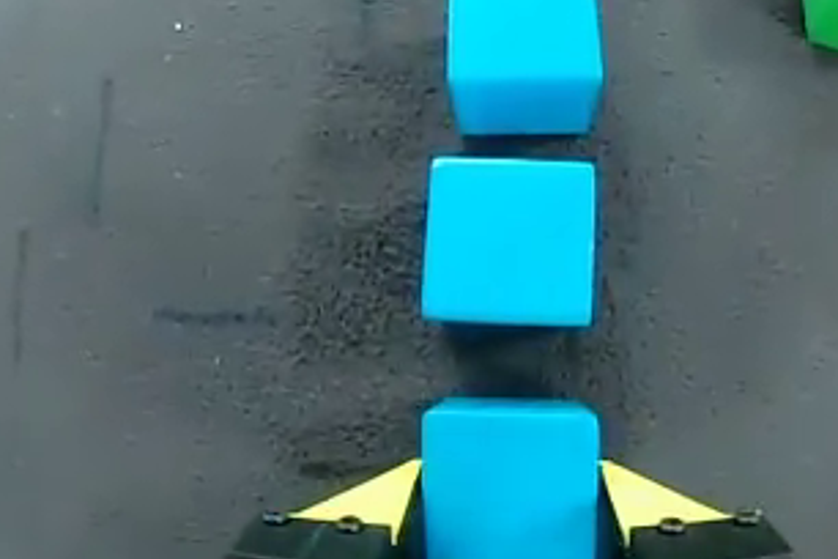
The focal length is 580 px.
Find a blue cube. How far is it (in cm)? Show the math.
Pixel: (521, 17)
Edge pixels: (450, 47), (601, 47)
Apparent size = 601 - 450 = 151 px
Physical size ≈ 3.0 cm
Distance from the camera = focal length * physical size / apparent size = 580 * 3.0 / 151 = 11.5 cm
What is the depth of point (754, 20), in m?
0.143
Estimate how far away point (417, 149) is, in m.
0.136
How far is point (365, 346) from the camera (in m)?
0.129
